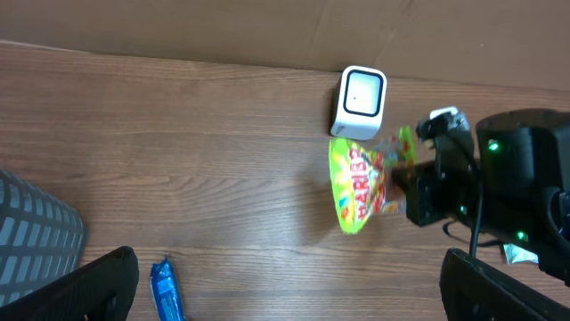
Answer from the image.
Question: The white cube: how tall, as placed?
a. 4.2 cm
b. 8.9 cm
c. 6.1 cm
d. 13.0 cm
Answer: b

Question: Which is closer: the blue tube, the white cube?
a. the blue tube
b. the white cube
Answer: a

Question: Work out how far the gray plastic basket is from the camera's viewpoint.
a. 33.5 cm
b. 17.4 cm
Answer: a

